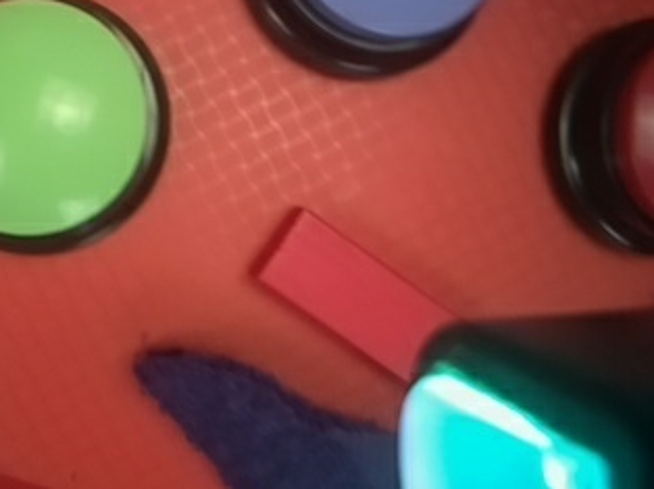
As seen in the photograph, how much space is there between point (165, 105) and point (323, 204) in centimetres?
6.8

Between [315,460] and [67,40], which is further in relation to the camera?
[315,460]

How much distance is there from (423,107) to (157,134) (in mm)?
101

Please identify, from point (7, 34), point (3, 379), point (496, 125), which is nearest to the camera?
point (7, 34)

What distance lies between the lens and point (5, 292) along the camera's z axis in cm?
22.1

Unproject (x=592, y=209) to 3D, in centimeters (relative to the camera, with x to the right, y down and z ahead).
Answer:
(9.3, -1.3, 26.5)

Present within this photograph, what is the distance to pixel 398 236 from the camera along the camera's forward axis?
258mm

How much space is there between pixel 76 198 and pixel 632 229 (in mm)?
193

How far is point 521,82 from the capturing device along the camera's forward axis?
0.873 ft

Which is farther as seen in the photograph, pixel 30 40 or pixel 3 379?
pixel 3 379

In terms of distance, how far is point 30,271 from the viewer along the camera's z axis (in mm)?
222

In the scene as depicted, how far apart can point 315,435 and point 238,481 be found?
0.032 m

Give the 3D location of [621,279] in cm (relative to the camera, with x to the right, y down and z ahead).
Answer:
(11.0, 1.3, 28.6)

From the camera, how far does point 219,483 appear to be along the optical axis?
249mm

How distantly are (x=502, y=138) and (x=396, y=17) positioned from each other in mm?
73

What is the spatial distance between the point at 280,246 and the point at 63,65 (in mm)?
92

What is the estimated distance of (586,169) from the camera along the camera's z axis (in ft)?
0.850

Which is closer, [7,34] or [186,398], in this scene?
[7,34]

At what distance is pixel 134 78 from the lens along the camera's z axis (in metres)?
0.194

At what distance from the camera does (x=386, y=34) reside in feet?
0.706

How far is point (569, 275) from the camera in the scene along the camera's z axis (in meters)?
0.279

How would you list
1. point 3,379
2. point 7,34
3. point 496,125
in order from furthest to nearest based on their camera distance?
1. point 496,125
2. point 3,379
3. point 7,34

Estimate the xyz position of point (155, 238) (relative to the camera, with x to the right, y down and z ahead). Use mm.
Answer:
(-58, -1, 233)
